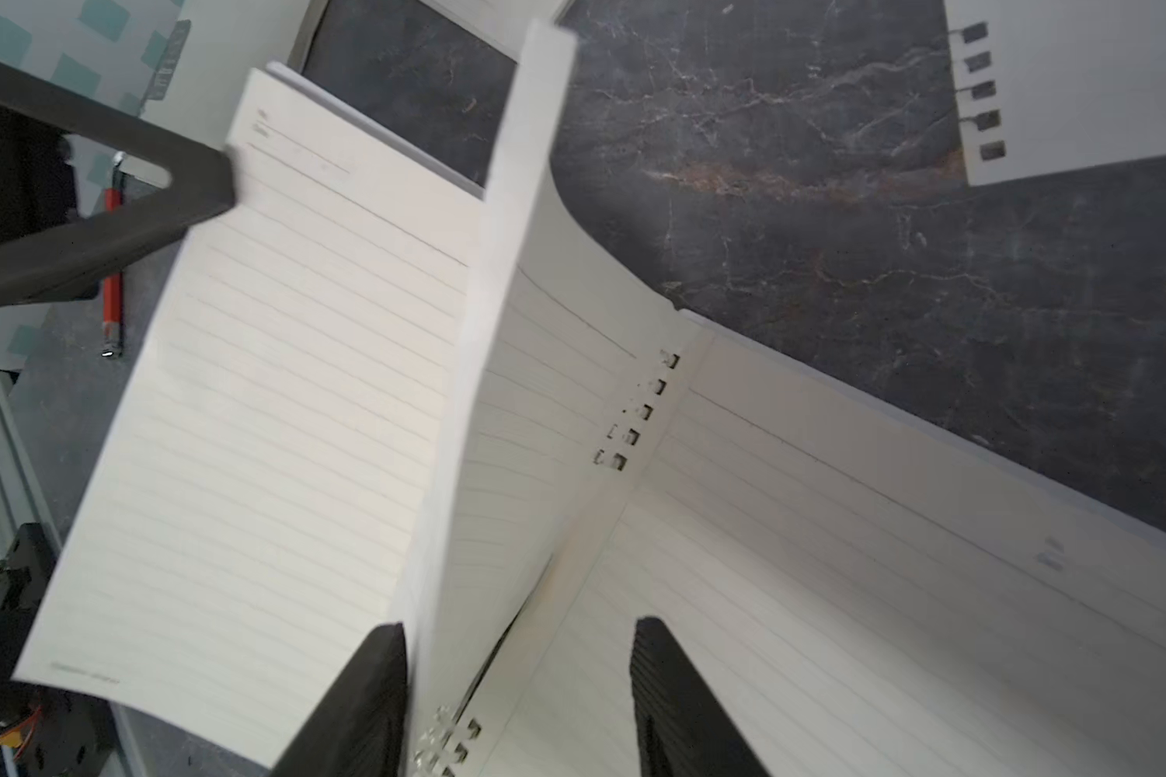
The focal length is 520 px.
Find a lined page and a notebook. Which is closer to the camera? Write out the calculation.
Lined page: pixel (231, 564), depth ≈ 18.5 cm
Notebook: pixel (868, 639), depth ≈ 14.7 cm
Comparison: 14.7 < 18.5
Closer: notebook
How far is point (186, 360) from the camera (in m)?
0.172
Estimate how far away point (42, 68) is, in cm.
45.5
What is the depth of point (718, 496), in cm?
17.4
